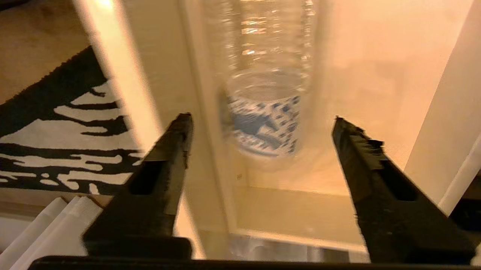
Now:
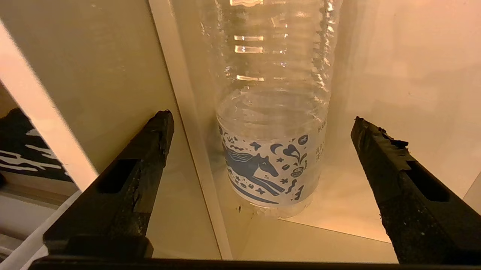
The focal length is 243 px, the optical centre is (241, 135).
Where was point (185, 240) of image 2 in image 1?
[203, 195]
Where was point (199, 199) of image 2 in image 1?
[210, 165]
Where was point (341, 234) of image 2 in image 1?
[321, 198]
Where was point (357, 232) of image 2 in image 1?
[333, 195]
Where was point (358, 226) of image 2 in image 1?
[334, 189]
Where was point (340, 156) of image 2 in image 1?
[317, 129]
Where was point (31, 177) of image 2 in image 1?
[0, 189]
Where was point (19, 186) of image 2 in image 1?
out of view
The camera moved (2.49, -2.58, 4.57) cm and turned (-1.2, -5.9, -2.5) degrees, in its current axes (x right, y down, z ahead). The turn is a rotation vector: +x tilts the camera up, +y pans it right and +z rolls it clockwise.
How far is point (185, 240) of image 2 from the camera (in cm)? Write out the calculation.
Match in image 1: (203, 195)
Lens distortion: small
Without the rotation = (203, 195) rotated by (1.2, 5.9, 2.5) degrees = (226, 188)
Disparity in y = 188 - 240 = -52 px
Pixels from centre = 188 - 135 = 53 px
Depth = (focal length * move down - pixels from centre * move ahead) / disparity = (243 * (-2.58) - 53 * 4.57) / (-52) = (-626.94 - 242.21) / (-52) = -869.15 / (-52) = 16.7 cm
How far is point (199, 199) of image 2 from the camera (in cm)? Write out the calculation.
Match in image 1: (210, 165)
Lens distortion: small
Without the rotation = (210, 165) rotated by (1.2, 5.9, 2.5) degrees = (234, 159)
Disparity in y = 159 - 199 = -40 px
Pixels from centre = 159 - 135 = 24 px
Depth = (focal length * move down - pixels from centre * move ahead) / disparity = (243 * (-2.58) - 24 * 4.57) / (-40) = (-626.94 - 109.68) / (-40) = -736.62 / (-40) = 18.4 cm
